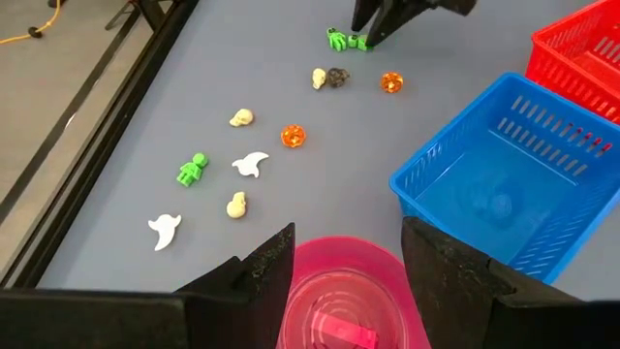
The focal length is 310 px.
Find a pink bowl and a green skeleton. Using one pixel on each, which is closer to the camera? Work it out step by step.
Pink bowl: at (352, 310), depth: about 23.6 cm
Green skeleton: at (190, 174), depth: about 30.2 cm
Compare the depths: 23.6 < 30.2
Answer: pink bowl
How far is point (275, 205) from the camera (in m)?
0.29
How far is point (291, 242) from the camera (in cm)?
9.1
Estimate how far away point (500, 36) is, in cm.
36.0
